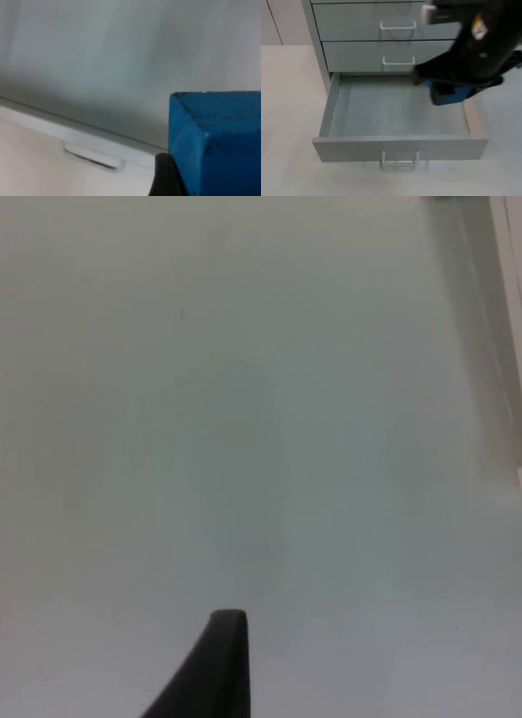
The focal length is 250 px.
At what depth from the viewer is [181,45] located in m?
0.269

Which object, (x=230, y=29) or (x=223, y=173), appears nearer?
(x=223, y=173)

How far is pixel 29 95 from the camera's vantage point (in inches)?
10.97

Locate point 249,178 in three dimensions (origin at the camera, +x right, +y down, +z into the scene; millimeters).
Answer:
(35, 21, 73)

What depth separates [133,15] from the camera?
0.898 feet

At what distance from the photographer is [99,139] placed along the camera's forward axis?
0.229 metres

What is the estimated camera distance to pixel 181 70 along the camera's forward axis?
26.8 centimetres

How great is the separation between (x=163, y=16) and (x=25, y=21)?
6.08 inches

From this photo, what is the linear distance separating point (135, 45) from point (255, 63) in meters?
0.127

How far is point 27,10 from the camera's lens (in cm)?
28.2

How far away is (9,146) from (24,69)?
0.087 meters

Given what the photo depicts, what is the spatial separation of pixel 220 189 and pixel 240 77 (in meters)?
0.216

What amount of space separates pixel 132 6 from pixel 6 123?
0.190m

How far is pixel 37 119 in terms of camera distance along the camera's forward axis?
0.833 feet

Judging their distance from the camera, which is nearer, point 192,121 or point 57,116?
point 192,121

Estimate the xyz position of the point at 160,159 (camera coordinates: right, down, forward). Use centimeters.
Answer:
(1.3, 2.4, 10.8)

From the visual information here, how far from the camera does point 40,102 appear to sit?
0.278 metres

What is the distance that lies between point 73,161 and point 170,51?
160mm

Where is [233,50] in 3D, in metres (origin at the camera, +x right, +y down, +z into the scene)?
(0.109, -0.058, 0.265)

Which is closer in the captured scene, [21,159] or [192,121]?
[192,121]

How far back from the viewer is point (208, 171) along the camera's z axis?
74 millimetres
